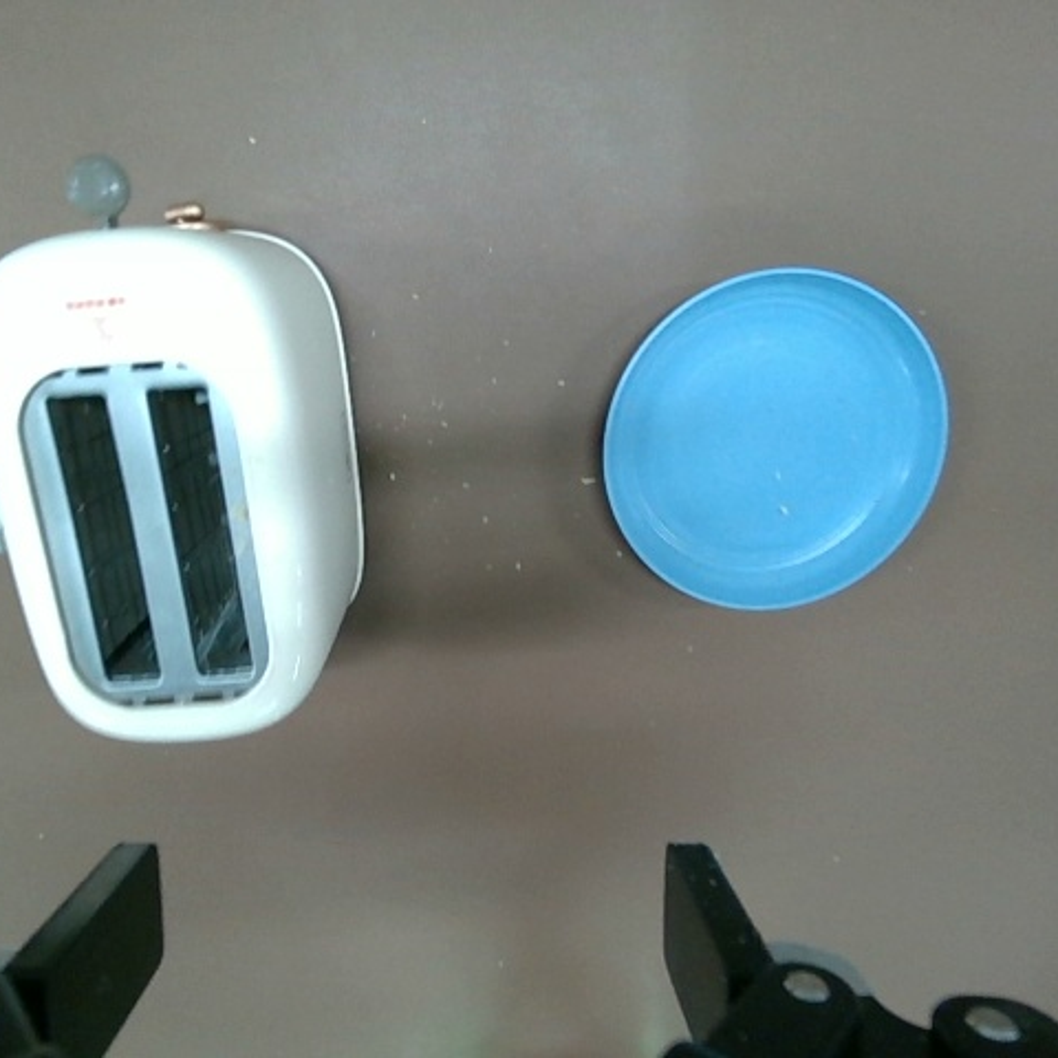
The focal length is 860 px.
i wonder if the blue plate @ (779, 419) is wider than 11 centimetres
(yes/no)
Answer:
Yes
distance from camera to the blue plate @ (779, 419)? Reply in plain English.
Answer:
About 50.4 centimetres.
